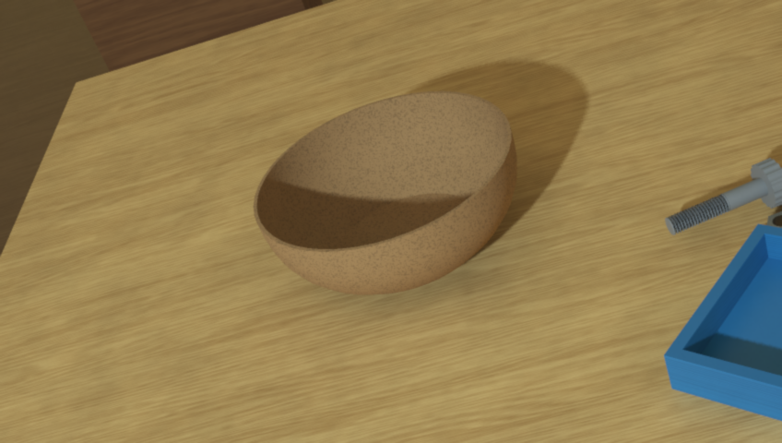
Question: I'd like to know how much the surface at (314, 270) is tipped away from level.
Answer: 82°.

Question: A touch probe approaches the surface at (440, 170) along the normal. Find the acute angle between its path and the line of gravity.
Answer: 44°.

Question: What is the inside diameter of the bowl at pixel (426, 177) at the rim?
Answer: 17.1 cm.

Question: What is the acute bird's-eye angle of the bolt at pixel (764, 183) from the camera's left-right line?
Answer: 15°.

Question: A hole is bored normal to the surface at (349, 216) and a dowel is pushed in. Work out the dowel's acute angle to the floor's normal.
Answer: 37°.

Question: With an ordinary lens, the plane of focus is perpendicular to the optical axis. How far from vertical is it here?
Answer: 33°.

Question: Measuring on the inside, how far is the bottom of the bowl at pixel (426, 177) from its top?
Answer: 6.3 cm.

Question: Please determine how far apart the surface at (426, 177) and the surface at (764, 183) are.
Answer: 24.0 cm.

